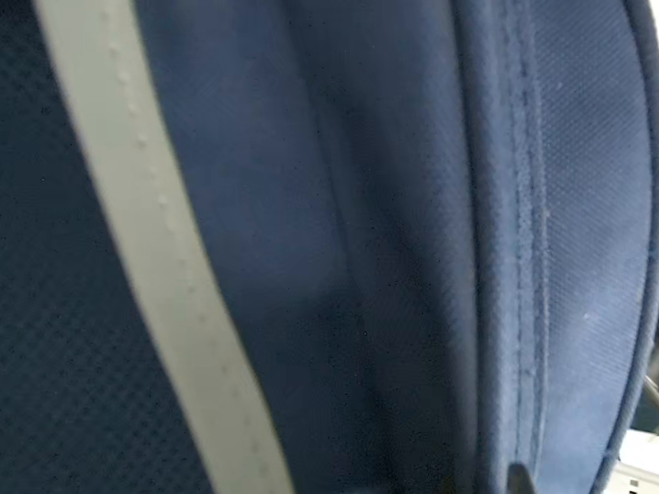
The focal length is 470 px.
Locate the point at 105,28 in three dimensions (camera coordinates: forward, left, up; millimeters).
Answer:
(62, 24, 23)

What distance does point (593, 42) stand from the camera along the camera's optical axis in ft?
0.230

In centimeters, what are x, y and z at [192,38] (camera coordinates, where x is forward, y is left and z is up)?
(6.3, 1.5, 2.3)

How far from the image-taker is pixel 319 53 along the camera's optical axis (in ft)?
0.214

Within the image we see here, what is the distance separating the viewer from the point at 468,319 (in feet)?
0.240

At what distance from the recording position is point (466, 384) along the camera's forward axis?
0.243 feet

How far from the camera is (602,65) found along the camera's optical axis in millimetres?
72

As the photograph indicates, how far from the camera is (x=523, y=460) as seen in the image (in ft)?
0.258

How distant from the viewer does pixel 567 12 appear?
2.67 inches

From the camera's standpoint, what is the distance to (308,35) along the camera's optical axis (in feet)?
0.214

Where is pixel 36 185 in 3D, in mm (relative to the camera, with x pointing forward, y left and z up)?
(75, 35, 8)

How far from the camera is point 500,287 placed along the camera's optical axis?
0.227 feet
